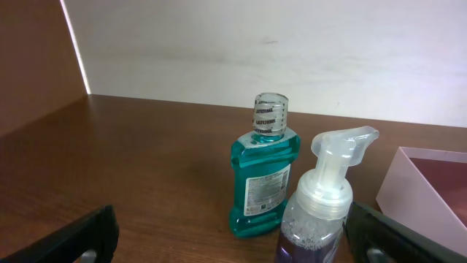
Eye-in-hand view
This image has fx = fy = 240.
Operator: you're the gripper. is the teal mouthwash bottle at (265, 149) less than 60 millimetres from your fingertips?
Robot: Nope
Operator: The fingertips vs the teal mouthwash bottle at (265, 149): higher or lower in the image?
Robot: Lower
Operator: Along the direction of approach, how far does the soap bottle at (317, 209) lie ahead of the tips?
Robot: Approx. 0.060 metres
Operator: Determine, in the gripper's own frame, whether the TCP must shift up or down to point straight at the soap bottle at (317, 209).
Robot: Down
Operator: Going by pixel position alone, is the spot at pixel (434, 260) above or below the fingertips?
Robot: Below
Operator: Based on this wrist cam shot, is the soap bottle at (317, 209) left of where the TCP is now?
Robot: Nope
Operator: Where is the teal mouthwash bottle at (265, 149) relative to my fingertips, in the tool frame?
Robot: Right 0.030 metres, down 0.042 metres and forward 0.125 metres
